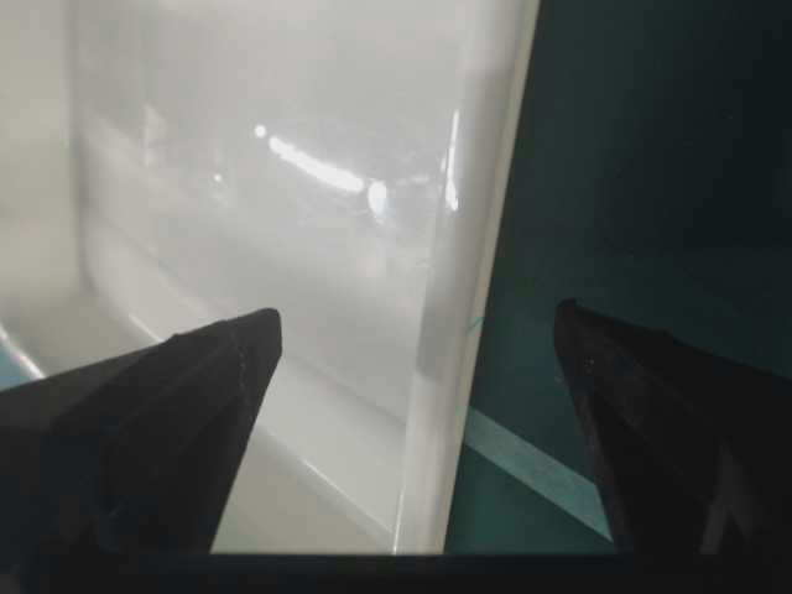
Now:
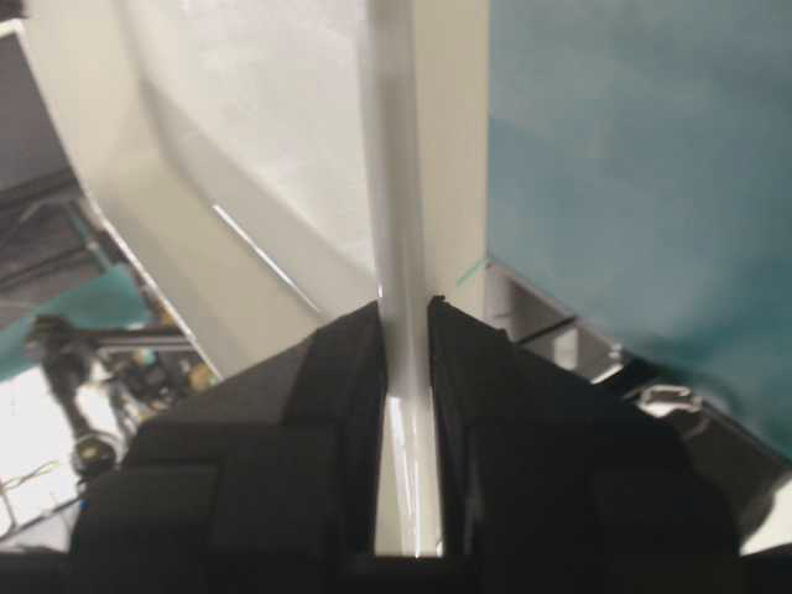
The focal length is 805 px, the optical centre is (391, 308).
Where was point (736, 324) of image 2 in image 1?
out of view
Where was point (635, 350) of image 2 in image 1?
out of view
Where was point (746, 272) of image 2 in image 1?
out of view
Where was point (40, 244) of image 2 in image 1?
out of view
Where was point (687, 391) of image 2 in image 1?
out of view
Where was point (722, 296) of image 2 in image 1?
out of view
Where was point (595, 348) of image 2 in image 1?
out of view
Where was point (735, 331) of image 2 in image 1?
out of view
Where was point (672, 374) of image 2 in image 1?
out of view
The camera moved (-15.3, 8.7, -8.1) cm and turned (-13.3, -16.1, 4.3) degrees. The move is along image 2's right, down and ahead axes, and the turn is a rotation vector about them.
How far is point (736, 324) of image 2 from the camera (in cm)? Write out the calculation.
In image 1: out of view, so can't triangulate
Depth by eye ≈ 48.0 cm
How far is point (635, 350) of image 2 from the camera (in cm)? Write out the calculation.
In image 1: out of view, so can't triangulate
Depth by eye ≈ 57.9 cm
